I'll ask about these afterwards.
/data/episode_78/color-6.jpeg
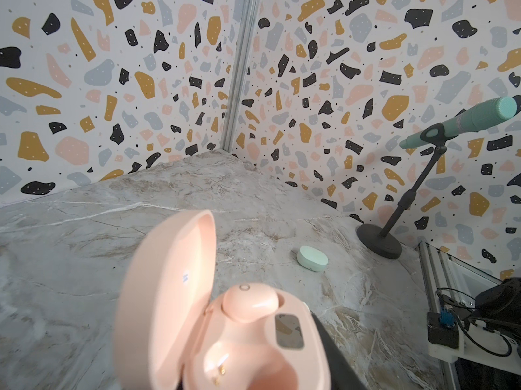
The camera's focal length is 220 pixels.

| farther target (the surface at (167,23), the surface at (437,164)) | the surface at (437,164) |
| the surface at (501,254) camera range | 23.2 in |
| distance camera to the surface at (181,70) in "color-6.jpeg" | 22.9 in |
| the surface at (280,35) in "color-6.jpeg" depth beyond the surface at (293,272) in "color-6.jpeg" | 10.6 in |
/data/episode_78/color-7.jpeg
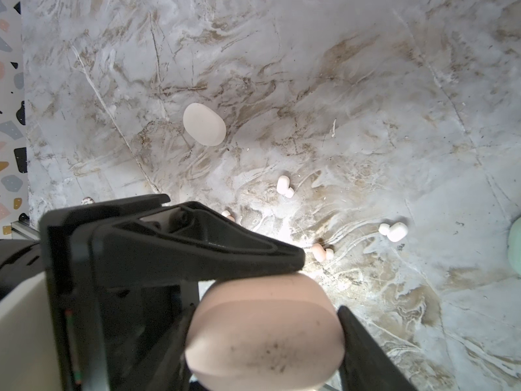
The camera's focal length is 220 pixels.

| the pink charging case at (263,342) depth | 3.0 in |
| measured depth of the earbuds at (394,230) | 9.0 in |
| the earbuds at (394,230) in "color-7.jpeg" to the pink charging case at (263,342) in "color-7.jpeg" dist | 8.2 in |
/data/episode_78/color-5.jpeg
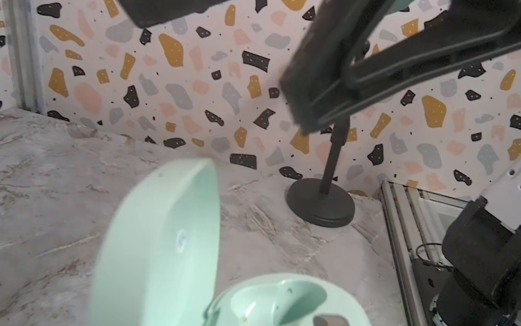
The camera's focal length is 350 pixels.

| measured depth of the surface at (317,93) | 3.0 in |
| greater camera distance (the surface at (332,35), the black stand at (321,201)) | the black stand at (321,201) |
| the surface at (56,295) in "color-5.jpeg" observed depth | 14.7 in |
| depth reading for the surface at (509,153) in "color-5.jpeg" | 25.1 in |
